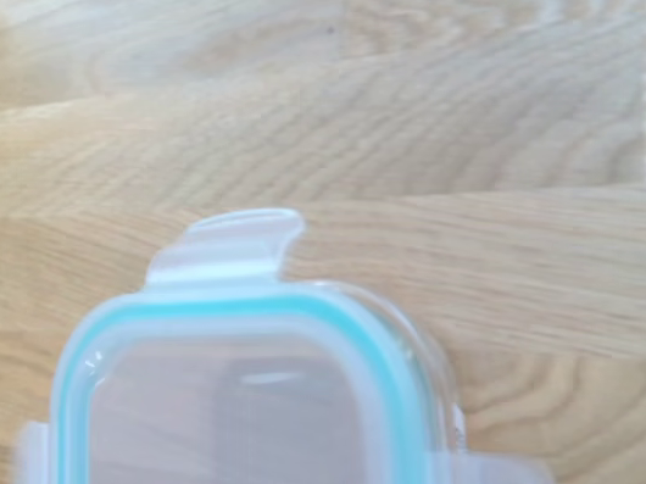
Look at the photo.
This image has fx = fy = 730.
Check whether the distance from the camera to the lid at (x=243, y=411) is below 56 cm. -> Yes.
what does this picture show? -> it's a slightly blurry shot of a clear container with a teal-rimmed lid on a wooden surface.
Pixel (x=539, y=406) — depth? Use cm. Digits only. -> 22.1
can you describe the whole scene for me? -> a clear food container with a see-through lid and a teal seal sits on a light wooden surface. the lid has clip-style flaps on its sides, and the container is partly cut off by the bottom of the photo. the picture is a bit blurry and the rest of the surface looks empty.
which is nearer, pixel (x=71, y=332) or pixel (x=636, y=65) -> pixel (x=636, y=65)
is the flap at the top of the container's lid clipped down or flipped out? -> it's flipped out, not clipped down.
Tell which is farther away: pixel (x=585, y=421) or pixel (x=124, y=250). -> pixel (x=124, y=250)
